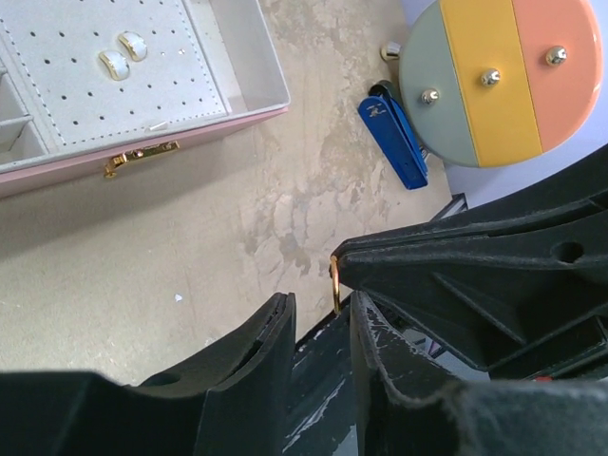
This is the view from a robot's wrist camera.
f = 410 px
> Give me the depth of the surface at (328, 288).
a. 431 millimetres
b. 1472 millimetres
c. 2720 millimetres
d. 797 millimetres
a. 431 millimetres
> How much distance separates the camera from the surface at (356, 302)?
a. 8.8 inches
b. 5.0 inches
b. 5.0 inches
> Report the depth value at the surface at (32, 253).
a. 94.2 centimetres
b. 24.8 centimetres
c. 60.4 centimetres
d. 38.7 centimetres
b. 24.8 centimetres
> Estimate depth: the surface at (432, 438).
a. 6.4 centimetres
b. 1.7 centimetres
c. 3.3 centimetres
c. 3.3 centimetres
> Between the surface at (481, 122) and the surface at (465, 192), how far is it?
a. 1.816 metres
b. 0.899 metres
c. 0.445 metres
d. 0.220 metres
d. 0.220 metres
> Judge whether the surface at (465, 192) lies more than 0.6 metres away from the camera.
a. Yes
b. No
a. Yes
